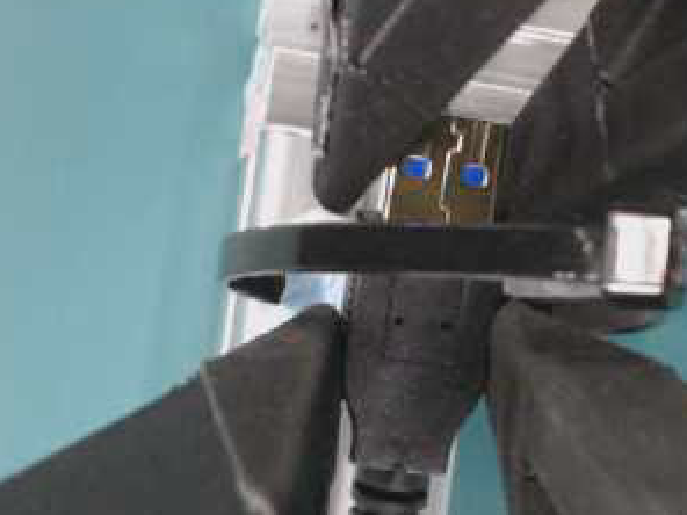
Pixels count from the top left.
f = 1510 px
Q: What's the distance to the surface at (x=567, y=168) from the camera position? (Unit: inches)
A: 5.6 in
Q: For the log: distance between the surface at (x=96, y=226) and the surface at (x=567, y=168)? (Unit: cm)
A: 9.4 cm
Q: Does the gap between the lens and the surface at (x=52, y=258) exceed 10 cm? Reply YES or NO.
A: YES
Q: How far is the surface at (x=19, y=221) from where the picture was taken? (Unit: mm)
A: 215 mm
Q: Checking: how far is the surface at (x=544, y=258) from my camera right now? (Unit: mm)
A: 149 mm
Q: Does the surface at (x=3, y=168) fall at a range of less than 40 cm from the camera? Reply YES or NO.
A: YES
